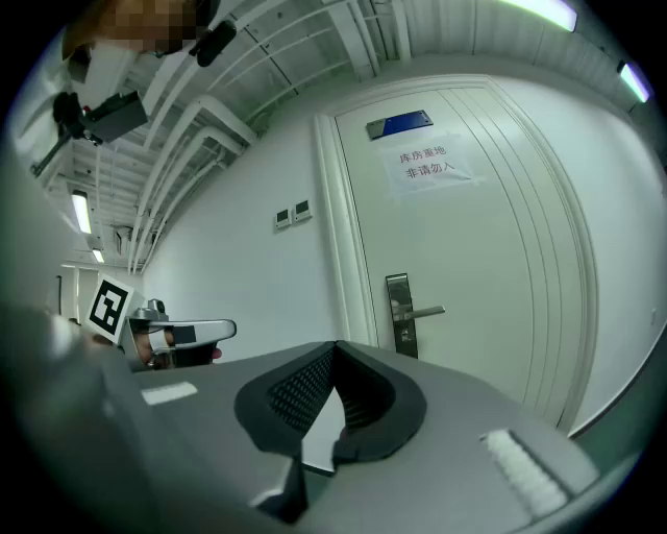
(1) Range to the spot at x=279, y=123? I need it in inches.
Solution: Approx. 31.7 inches.
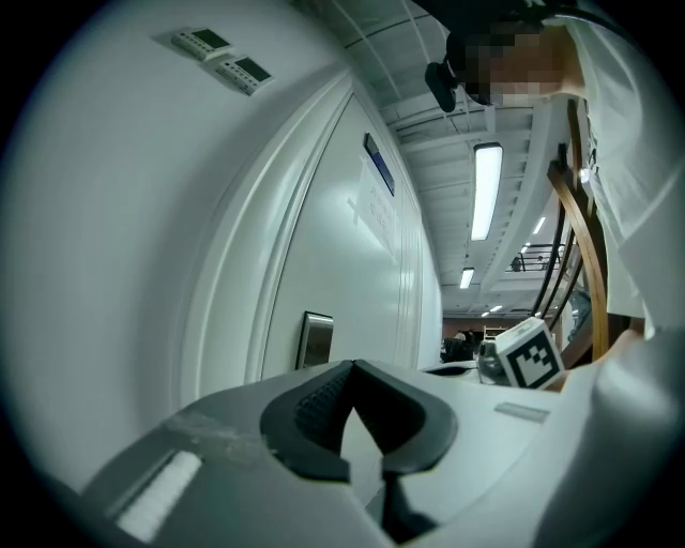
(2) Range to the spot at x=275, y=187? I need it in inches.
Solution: Approx. 7.9 inches.
